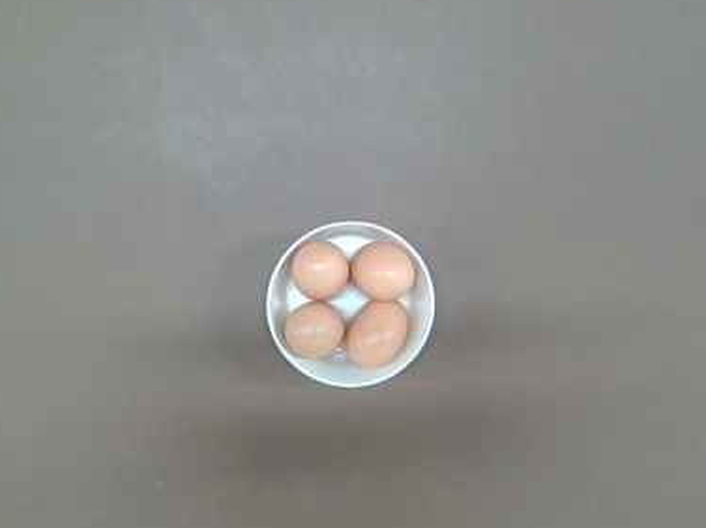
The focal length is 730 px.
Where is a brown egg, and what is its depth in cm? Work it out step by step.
Pixel: (377, 334)
Endpoints: (378, 302), (378, 366)
Span in the image = 366 - 302 = 64 px
True span ≈ 4.6 cm
Depth = focal length * true span / span in the image = 730 * 4.6 / 64 = 52.5 cm
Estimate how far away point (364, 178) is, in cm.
55.0
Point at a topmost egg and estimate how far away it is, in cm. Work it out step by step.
Pixel: (319, 264)
Endpoints: (299, 249), (340, 290)
Span in the image = sqrt((340 - 299)^2 + (290 - 249)^2) = 58 px
True span ≈ 4.1 cm
Depth = focal length * true span / span in the image = 730 * 4.1 / 58 = 51.6 cm
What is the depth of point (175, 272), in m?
0.56
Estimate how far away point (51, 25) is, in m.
0.53
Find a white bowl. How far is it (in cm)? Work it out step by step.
Pixel: (339, 371)
Endpoints: (266, 304), (433, 304)
Span in the image = 433 - 266 = 167 px
True span ≈ 12.1 cm
Depth = focal length * true span / span in the image = 730 * 12.1 / 167 = 52.9 cm
